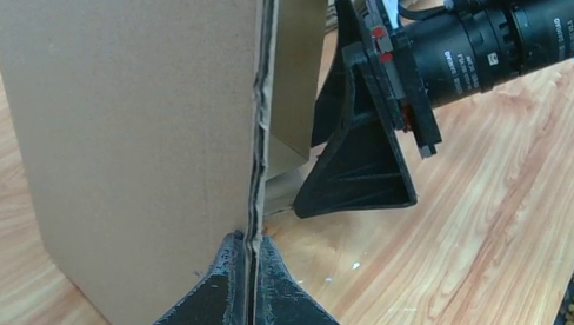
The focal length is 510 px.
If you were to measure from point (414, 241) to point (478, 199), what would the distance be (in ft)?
0.288

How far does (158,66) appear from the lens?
5.23 inches

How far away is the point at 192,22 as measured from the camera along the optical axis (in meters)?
0.117

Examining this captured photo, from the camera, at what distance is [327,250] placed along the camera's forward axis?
0.385m

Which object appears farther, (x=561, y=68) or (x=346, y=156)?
(x=561, y=68)

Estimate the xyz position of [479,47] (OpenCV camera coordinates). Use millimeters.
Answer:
(108, -65, 298)

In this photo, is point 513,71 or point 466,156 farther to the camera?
point 466,156

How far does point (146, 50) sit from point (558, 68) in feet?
2.108

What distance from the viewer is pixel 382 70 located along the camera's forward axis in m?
0.273

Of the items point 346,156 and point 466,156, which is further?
point 466,156

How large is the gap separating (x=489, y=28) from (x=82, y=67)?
22.7cm

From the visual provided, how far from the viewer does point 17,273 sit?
32.0 cm

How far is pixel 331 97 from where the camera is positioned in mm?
392

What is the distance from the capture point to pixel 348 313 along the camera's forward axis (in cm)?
35.0

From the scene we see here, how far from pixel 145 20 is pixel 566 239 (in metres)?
0.428

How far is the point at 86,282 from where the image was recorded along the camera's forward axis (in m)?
0.281

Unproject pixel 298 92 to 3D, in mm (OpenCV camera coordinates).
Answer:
(7, -50, 366)

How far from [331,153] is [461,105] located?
30.1cm

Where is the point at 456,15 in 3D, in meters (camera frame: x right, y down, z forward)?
(0.097, -0.084, 0.303)

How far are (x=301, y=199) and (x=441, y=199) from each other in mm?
169

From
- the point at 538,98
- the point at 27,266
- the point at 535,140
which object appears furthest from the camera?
the point at 538,98

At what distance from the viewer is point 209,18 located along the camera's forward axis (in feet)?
0.369

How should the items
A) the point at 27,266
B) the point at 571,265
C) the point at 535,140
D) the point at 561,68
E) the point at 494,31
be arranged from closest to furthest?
the point at 494,31 → the point at 27,266 → the point at 571,265 → the point at 535,140 → the point at 561,68
